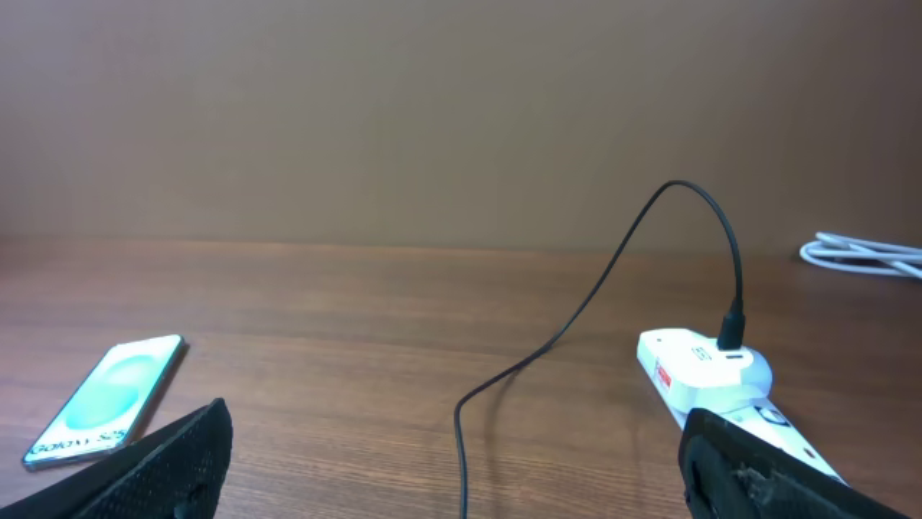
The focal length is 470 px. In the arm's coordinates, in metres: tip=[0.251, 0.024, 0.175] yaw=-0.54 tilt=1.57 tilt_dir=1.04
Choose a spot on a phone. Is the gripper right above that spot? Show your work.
Phone: at (91, 427)
Going straight down, the gripper lands: below the image
Gap right in the image: about -0.284 m
Gap up in the image: about 0.189 m
Image right, in the arm's axes = (cos(yaw), sin(yaw)) = (cos(-0.54), sin(-0.54)) = (0.858, -0.514)
Image up, in the arm's axes = (-sin(yaw), cos(yaw)) = (0.514, 0.858)
Move = gap right * image right + gap up * image up = -0.284 * (0.858, -0.514) + 0.189 * (0.514, 0.858) = (-0.147, 0.308) m
Target = tip + move = (0.251, 0.024) + (-0.147, 0.308) = (0.104, 0.332) m
Distance to move = sqrt((-0.147)^2 + 0.308^2) = 0.341 m
Lined up (within 0.02 m)? 0.341 >= 0.02, so no
